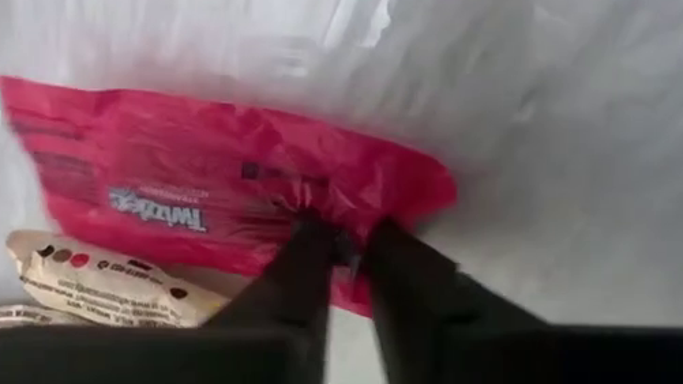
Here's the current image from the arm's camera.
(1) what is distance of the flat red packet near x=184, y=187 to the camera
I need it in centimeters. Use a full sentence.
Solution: The depth of the flat red packet near x=184, y=187 is 9.4 cm.
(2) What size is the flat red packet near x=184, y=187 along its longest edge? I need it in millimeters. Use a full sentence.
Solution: Taking its longest dimension, the flat red packet near x=184, y=187 measures about 86 mm.
